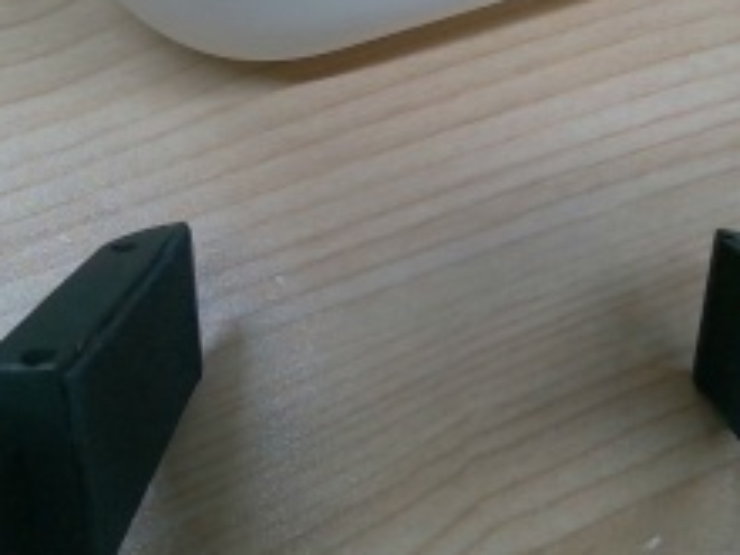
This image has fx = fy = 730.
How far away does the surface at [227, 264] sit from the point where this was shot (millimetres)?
The depth is 115 millimetres.
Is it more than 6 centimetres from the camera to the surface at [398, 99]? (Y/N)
Y
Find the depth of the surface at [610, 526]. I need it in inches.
About 3.9 inches from the camera.
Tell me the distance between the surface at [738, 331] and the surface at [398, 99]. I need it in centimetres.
Around 7.0 centimetres.
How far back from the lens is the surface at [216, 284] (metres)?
0.113 metres, roughly.
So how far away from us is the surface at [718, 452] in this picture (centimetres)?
It's roughly 10.3 centimetres from the lens.
